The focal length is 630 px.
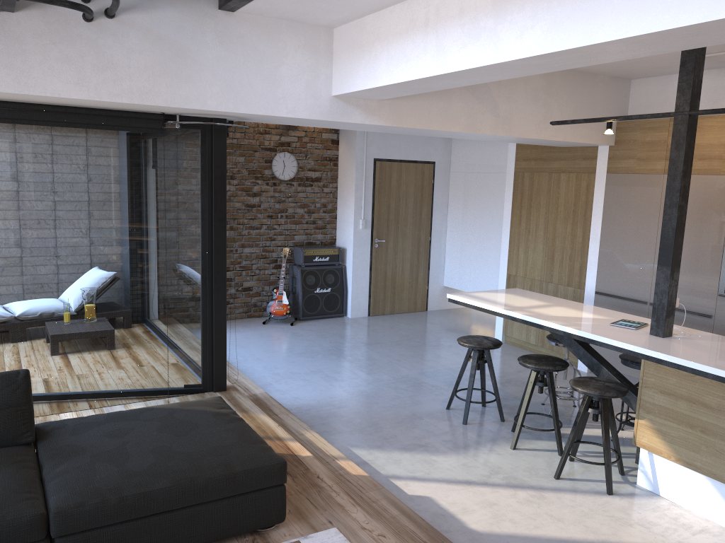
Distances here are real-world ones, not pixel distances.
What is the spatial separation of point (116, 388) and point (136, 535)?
226 cm

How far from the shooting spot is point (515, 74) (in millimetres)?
3258

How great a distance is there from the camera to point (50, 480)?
8.79 ft

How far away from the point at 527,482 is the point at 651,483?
757 millimetres

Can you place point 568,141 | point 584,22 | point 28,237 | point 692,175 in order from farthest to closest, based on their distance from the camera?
point 568,141
point 692,175
point 28,237
point 584,22

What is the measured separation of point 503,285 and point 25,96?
5.30 m

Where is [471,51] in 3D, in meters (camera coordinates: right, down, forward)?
(0.54, -1.14, 3.12)

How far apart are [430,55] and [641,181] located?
10.4ft

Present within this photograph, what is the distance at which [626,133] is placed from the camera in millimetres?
5817

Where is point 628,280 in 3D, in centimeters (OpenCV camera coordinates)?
(249, -1, 588)

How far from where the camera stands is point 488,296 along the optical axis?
533 cm

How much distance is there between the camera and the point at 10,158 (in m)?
4.25

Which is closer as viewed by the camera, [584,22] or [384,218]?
[584,22]

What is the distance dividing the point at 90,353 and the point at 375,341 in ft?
11.2

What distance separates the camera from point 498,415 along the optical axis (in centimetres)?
510

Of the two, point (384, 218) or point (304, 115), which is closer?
point (304, 115)

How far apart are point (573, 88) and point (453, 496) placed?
373 cm

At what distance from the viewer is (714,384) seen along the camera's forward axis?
3438 millimetres

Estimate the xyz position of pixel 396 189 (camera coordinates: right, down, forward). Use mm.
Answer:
(454, -1233, 8469)

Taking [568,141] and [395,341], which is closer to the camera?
[568,141]

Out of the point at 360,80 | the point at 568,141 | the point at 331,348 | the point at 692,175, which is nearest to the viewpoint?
the point at 360,80

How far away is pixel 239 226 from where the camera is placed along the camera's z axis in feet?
26.0

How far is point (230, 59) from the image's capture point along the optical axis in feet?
13.0
